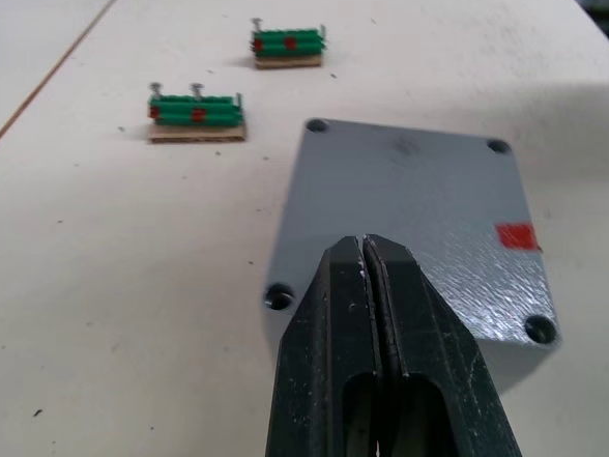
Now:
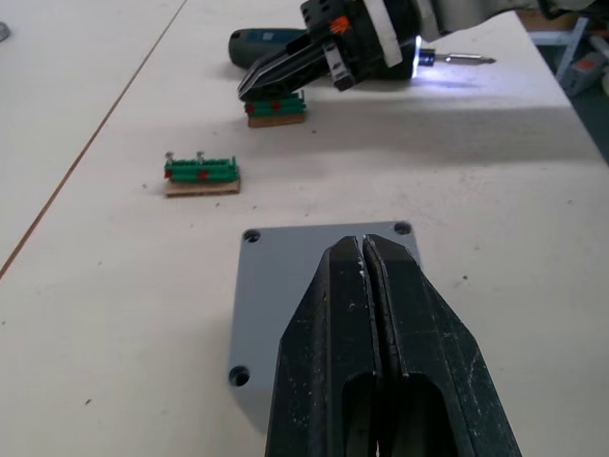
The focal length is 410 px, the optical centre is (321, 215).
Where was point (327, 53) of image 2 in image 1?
moved
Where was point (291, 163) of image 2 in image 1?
[309, 109]
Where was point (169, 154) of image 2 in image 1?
[155, 86]
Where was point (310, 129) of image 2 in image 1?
[329, 73]
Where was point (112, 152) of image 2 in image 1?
[80, 88]
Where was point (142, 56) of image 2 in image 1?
out of view
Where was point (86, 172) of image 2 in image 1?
[44, 110]
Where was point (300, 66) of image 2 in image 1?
moved
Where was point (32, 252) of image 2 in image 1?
out of view
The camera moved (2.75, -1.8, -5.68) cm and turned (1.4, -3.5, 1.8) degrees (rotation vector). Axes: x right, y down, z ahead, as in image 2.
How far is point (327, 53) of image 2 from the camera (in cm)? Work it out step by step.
In image 1: it moved, so can't triangulate
Estimated depth ≈ 29.0 cm
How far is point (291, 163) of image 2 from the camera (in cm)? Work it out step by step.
In image 1: (309, 109)
Lens distortion: small
With the camera's turn undone = (309, 109) rotated by (-1.4, 3.5, -1.8) degrees = (331, 120)
Parallax in y = 120 - 163 = -43 px
Pixels from centre = 120 - 215 = -95 px
Depth = (focal length × move down - pixels from centre × move ahead) / parallax = (410 × (-1.8) - (-95) × (-5.68)) / (-43) = (-738 - 539.6) / (-43) = -1277.6 / (-43) = 29.7 cm
